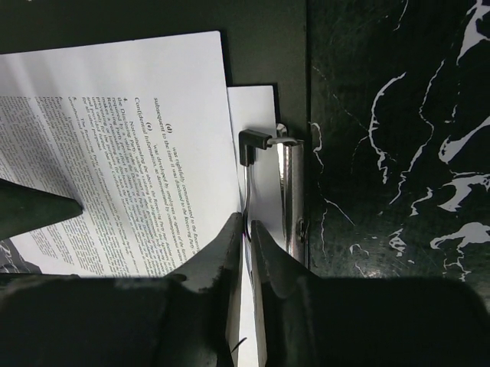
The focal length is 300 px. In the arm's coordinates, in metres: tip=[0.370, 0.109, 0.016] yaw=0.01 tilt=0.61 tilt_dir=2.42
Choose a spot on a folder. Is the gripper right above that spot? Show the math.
Folder: pixel (264, 53)
Going straight down, the gripper lands at: (244, 225)
Gap right in the image ≈ 0.008 m
Gap up in the image ≈ 0.079 m
Image right, in the arm's axes = (cos(yaw), sin(yaw)) = (cos(0.01), sin(0.01)) = (1.000, 0.010)
Image up, in the arm's axes = (-sin(yaw), cos(yaw)) = (-0.010, 1.000)
Move = gap right × image right + gap up × image up = 0.008 × (1.000, 0.010) + 0.079 × (-0.010, 1.000) = (0.007, 0.079) m
Goal = tip + move = (0.370, 0.109) + (0.007, 0.079) = (0.377, 0.188) m
Distance to move = √(0.007² + 0.079²) = 0.079 m
Lined up (within 0.02 m)? 0.079 ≥ 0.02, so no
